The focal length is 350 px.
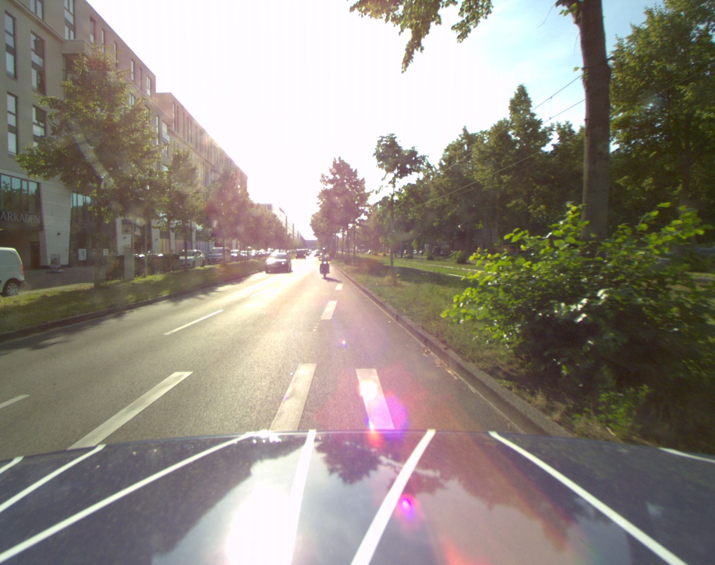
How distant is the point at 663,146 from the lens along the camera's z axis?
54.0ft

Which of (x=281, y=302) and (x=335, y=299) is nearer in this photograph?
(x=281, y=302)

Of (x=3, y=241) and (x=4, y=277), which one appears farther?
(x=3, y=241)

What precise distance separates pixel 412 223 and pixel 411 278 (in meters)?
36.1

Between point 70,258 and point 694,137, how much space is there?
41.3m

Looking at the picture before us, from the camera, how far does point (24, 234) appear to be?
2520cm

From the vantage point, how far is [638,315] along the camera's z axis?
370 centimetres

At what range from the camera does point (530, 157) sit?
22.9m

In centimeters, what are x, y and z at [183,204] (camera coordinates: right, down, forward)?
(-1129, -498, 2113)

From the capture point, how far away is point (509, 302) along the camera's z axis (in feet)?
14.7

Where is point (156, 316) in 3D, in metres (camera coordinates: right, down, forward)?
(-5.65, 0.96, 9.28)

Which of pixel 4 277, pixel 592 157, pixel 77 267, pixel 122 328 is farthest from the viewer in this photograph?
pixel 77 267

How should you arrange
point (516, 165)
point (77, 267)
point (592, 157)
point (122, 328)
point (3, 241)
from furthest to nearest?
point (77, 267), point (3, 241), point (516, 165), point (122, 328), point (592, 157)

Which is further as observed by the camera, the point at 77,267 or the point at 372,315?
the point at 77,267

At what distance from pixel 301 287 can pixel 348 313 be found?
6.91m

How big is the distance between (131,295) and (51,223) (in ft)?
71.0

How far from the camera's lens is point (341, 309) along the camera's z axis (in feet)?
33.6

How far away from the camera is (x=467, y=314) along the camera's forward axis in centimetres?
832

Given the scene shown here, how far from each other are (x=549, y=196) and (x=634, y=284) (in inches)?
808

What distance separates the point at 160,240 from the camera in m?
45.8

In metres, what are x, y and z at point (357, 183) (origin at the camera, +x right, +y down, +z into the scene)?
(-0.21, -8.93, 31.23)

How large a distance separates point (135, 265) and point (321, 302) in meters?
13.4

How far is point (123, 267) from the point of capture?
17.5 m
